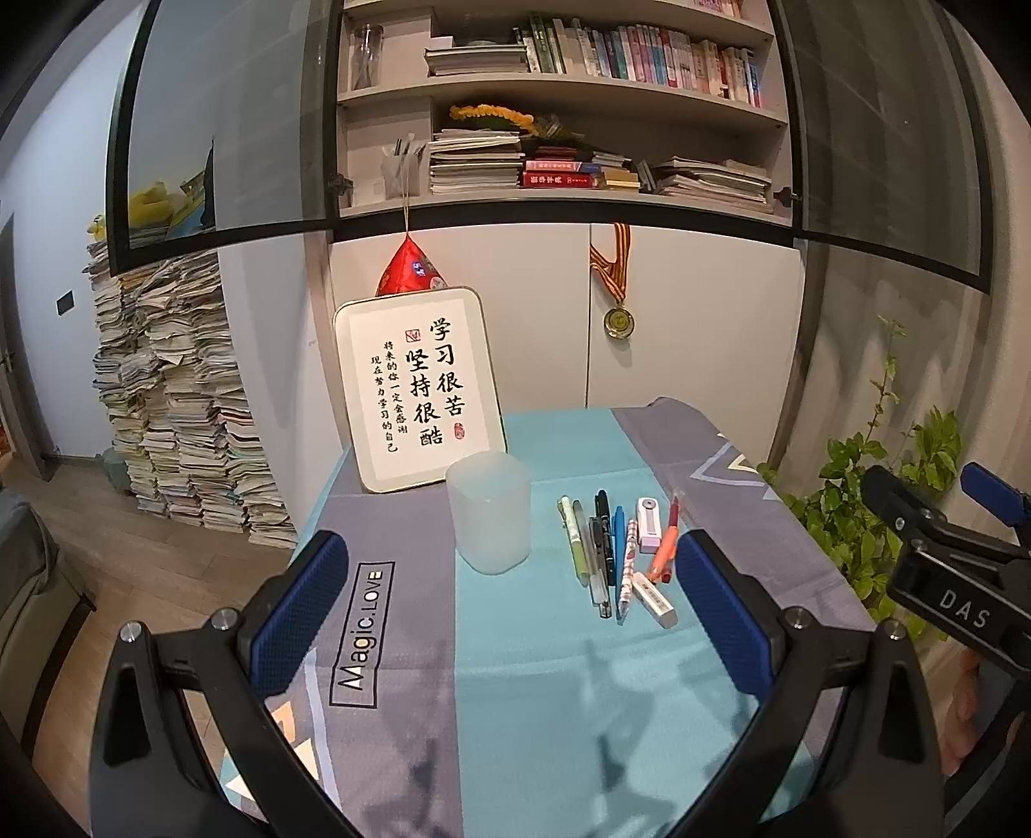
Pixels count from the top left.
In image terms, the vertical direction the framed calligraphy sign must move to reach the white eraser is down.
Since the frosted plastic cup won't move, the white eraser must go to the left in the image to meet it.
From the framed calligraphy sign at pixel column 418, row 387, the spot where the white correction tape at pixel column 647, row 514 is lies, in the camera's frame, 26 centimetres right, 14 centimetres down and 8 centimetres back.
the depth move for the framed calligraphy sign to reach the white eraser, relative to the camera, is closer
Pushing the frosted plastic cup to the framed calligraphy sign moves it, in depth from the camera, farther
